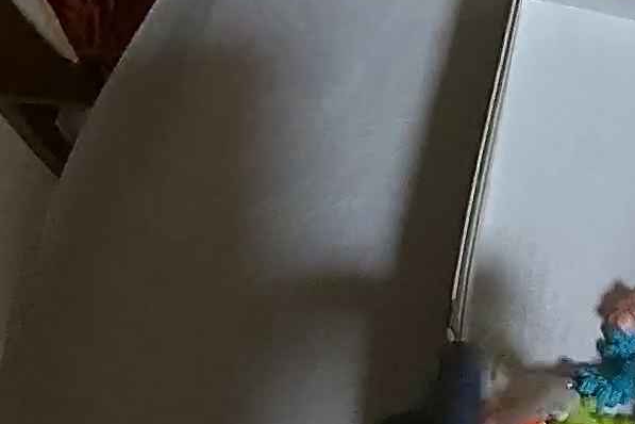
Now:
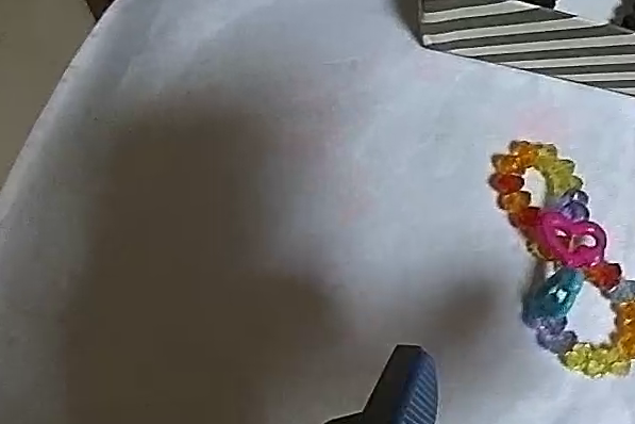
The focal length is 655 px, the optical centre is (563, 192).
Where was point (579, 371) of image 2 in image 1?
out of view
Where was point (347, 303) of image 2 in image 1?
out of view
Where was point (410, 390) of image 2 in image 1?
on the gripper
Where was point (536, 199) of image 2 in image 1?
out of view
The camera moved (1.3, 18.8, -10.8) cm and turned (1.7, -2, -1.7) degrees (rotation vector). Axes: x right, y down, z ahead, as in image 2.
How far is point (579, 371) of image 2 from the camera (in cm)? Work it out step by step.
In image 1: out of view, so can't triangulate
Estimated depth ≈ 19.7 cm
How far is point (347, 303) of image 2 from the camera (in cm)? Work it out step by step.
In image 1: out of view, so can't triangulate
Estimated depth ≈ 19.2 cm
